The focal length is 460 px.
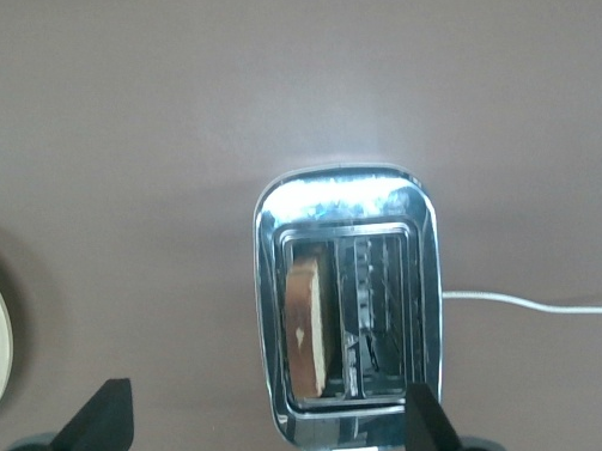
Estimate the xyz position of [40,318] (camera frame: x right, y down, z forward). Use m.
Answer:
(-0.332, 0.119, 0.588)

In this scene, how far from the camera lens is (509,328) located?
1.867 feet

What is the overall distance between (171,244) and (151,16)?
27.1cm

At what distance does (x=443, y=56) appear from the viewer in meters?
0.533

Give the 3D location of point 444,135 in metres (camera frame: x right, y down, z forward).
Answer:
(0.170, -0.106, 0.544)

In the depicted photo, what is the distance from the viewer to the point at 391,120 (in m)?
0.544

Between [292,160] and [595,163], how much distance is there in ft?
1.180

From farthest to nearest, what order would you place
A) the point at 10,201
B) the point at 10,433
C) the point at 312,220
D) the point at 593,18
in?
the point at 10,433 > the point at 10,201 > the point at 593,18 > the point at 312,220

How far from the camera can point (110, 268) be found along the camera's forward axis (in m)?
0.576

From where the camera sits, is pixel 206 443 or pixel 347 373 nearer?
pixel 347 373

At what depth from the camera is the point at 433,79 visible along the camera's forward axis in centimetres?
53.7

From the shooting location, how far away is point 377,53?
53.5cm

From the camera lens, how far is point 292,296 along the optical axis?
1.115ft

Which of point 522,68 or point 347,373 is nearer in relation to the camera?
point 347,373

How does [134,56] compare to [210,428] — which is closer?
[134,56]

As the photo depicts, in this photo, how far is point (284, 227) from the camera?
0.380m

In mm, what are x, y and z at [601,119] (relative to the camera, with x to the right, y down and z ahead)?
(353, -125, 536)

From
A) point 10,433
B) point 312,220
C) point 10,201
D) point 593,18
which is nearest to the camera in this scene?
point 312,220

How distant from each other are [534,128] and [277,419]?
0.432 meters

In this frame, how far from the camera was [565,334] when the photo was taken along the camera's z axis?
1.862ft

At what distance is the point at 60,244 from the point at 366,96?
0.416 meters

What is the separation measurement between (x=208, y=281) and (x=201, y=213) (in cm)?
8.5

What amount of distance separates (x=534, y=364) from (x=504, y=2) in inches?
17.17
